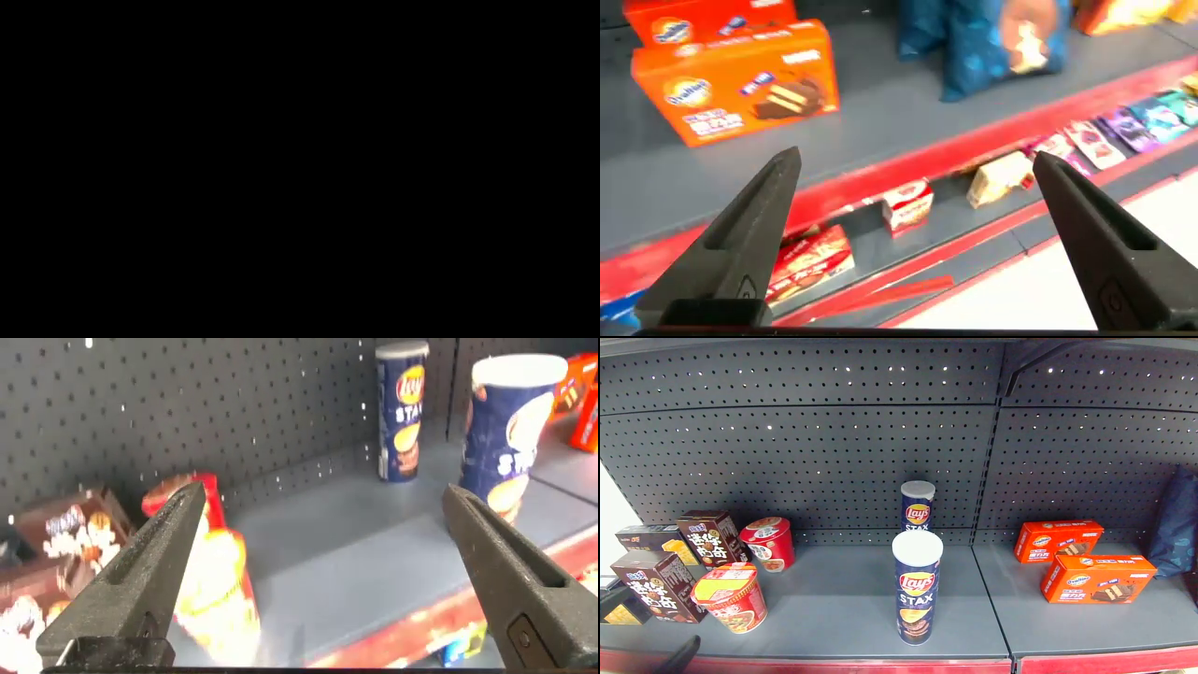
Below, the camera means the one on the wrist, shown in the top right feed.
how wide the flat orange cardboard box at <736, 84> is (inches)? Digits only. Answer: 4.3
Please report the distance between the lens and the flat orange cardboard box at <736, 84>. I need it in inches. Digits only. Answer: 12.4
